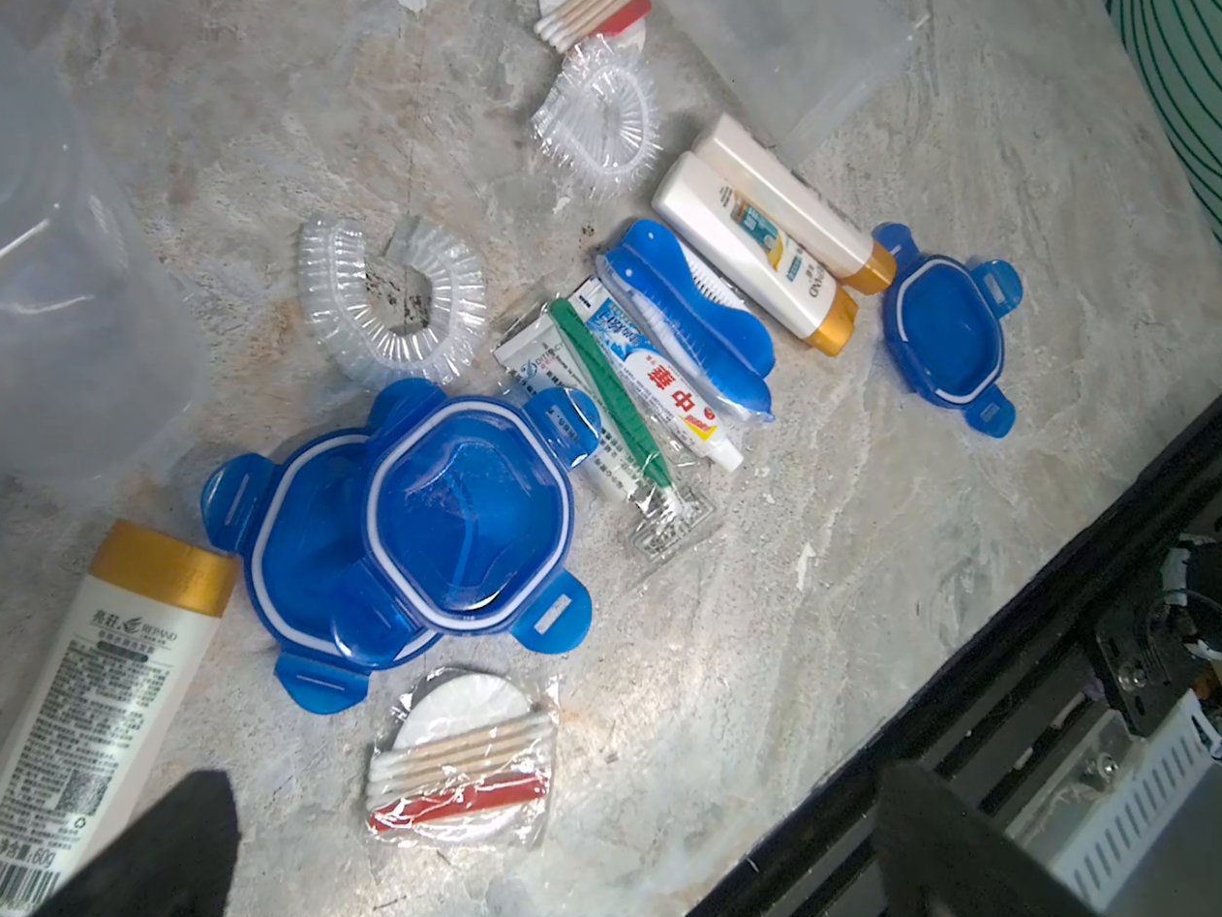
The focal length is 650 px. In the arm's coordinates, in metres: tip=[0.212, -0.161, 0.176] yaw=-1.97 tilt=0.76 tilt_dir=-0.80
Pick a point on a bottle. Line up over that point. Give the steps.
Bottle: at (53, 806)
Spot straight below the gripper: (403, 657)
Offset right in the image ≈ -0.102 m
Offset up in the image ≈ -0.033 m
Image right, in the arm's axes = (cos(yaw), sin(yaw)) = (cos(-1.97), sin(-1.97)) = (-0.389, -0.921)
Image up, in the arm's axes = (-sin(yaw), cos(yaw)) = (0.921, -0.389)
Move = offset right × image right + offset up × image up = -0.102 × (-0.389, -0.921) + (-0.033) × (0.921, -0.389) = (0.009, 0.107) m
Goal = tip + move = (0.212, -0.161) + (0.009, 0.107) = (0.221, -0.054) m
Distance to move = √(0.009² + 0.107²) = 0.107 m
Lined up already (within 0.02 m)? 0.107 ≥ 0.02, so no
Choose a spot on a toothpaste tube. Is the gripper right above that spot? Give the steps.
Toothpaste tube: at (659, 386)
Spot straight below the gripper: (403, 657)
Offset right in the image ≈ 0.110 m
Offset up in the image ≈ 0.106 m
Image right, in the arm's axes = (cos(yaw), sin(yaw)) = (cos(-1.97), sin(-1.97)) = (-0.389, -0.921)
Image up, in the arm's axes = (-sin(yaw), cos(yaw)) = (0.921, -0.389)
Move = offset right × image right + offset up × image up = 0.110 × (-0.389, -0.921) + 0.106 × (0.921, -0.389) = (0.055, -0.143) m
Goal = tip + move = (0.212, -0.161) + (0.055, -0.143) = (0.267, -0.304) m
Distance to move = √(0.055² + (-0.143)²) = 0.153 m
Lined up (within 0.02 m)? 0.153 ≥ 0.02, so no
